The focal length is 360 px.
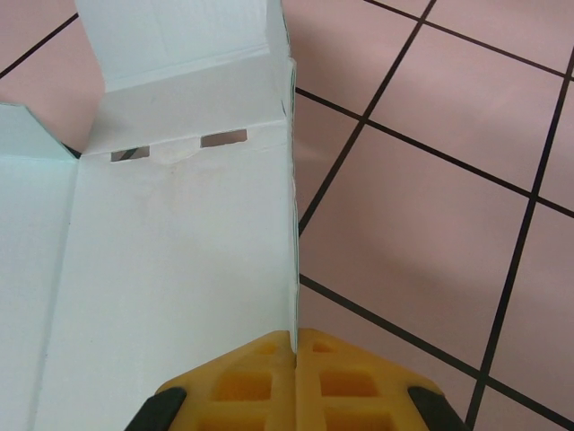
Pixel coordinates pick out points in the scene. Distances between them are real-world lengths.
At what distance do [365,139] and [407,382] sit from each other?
155 mm

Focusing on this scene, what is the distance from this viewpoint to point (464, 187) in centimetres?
18.8

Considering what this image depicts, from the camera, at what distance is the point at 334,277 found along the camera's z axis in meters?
0.17

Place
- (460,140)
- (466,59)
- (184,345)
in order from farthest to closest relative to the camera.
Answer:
(466,59) > (460,140) > (184,345)

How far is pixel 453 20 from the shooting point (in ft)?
0.80

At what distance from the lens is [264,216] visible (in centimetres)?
13.6

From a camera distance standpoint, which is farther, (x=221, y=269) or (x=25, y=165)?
(x=25, y=165)

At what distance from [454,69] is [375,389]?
0.729ft

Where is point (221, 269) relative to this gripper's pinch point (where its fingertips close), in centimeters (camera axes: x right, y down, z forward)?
(-2.7, -1.5, 4.2)

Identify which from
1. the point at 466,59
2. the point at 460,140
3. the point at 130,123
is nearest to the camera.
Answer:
the point at 130,123

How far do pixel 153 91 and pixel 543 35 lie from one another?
0.26m

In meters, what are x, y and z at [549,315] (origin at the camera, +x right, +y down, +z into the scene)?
(0.121, 0.044, 0.162)

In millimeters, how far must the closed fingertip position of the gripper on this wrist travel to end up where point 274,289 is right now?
35

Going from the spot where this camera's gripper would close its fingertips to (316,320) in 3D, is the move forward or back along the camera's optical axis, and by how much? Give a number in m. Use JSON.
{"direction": "forward", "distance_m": 0.064}

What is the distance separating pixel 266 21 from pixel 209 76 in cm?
3.7

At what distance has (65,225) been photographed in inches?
6.45

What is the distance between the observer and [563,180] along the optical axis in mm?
193

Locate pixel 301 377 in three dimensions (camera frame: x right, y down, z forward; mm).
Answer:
(3, 30, 66)

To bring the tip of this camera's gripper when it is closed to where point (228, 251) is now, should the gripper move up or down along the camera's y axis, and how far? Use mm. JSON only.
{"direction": "up", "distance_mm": 22}

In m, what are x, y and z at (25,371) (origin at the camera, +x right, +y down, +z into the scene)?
(-0.107, 0.062, 0.144)

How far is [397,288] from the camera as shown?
164mm

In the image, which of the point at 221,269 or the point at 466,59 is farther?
the point at 466,59

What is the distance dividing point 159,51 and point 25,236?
0.11m

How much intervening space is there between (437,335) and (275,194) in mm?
95

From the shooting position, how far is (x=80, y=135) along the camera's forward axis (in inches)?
7.56

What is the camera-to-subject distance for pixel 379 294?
16.2 centimetres

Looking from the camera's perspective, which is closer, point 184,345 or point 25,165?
point 184,345
